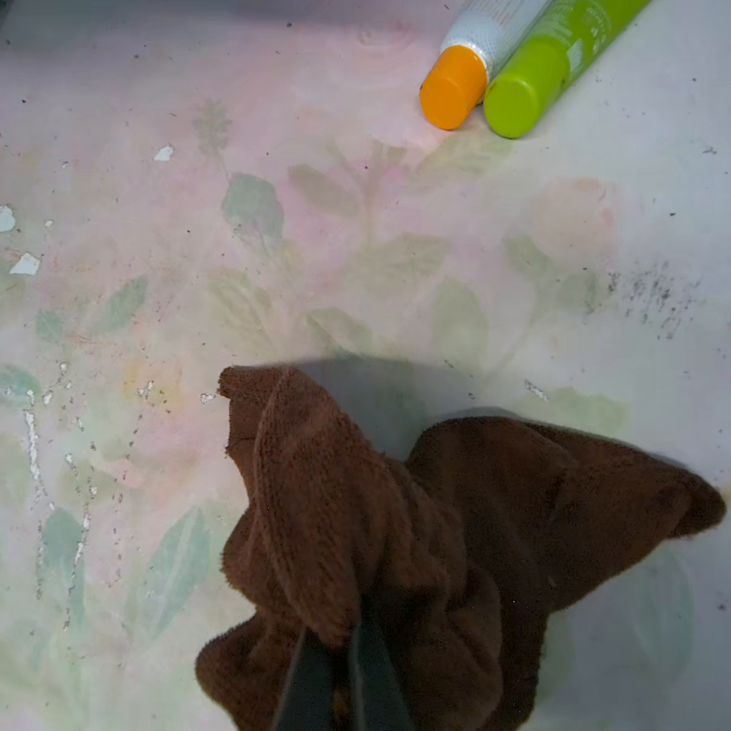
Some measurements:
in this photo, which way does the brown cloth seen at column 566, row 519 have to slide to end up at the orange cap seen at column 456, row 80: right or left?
left

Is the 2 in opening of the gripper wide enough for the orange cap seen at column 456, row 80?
yes

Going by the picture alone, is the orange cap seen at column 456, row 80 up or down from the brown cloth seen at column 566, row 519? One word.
up

